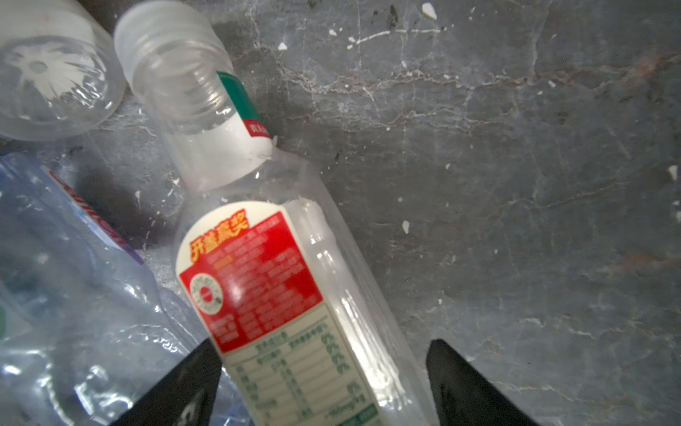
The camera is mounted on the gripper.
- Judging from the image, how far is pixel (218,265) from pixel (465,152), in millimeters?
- 131 millimeters
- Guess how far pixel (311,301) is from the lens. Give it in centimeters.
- 7.2 centimeters
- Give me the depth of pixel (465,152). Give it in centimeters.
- 13.0 centimeters
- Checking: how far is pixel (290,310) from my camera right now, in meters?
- 0.072 meters
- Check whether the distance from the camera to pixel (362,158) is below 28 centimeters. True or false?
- true
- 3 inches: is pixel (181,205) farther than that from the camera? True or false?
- true
